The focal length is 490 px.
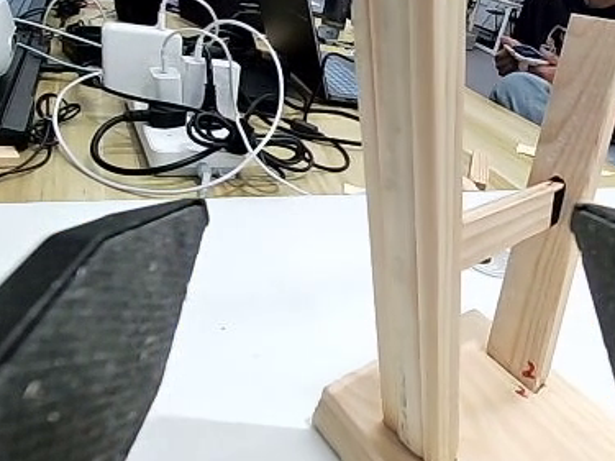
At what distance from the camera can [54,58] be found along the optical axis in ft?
2.262

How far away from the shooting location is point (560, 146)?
0.214 metres

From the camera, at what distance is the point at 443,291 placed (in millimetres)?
176

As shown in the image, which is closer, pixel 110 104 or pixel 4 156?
pixel 4 156

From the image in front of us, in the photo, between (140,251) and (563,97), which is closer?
(140,251)

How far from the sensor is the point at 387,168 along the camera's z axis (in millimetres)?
160

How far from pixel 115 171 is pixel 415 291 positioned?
0.370 metres

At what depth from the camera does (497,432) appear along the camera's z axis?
239mm

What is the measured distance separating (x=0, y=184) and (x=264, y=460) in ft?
1.044

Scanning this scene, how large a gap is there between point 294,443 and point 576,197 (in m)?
0.184

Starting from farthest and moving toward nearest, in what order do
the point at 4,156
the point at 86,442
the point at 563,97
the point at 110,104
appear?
the point at 110,104, the point at 4,156, the point at 563,97, the point at 86,442

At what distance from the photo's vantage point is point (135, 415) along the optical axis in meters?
0.080

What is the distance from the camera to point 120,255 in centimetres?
7.5

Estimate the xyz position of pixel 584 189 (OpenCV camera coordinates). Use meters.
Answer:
(0.126, -0.019, 0.209)

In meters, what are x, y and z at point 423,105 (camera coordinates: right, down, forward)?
(0.034, -0.037, 0.141)

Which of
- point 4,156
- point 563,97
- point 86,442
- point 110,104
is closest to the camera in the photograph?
point 86,442

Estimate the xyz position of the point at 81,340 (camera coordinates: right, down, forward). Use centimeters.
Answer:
(-2.7, 1.3, 6.8)

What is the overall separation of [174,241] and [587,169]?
0.623ft

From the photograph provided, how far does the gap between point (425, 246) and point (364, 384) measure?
4.81 inches

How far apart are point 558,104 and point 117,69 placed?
1.431 feet

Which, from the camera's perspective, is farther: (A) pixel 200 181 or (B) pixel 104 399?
(A) pixel 200 181

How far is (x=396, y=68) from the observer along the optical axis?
140 millimetres

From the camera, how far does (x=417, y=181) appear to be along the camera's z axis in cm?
15.4
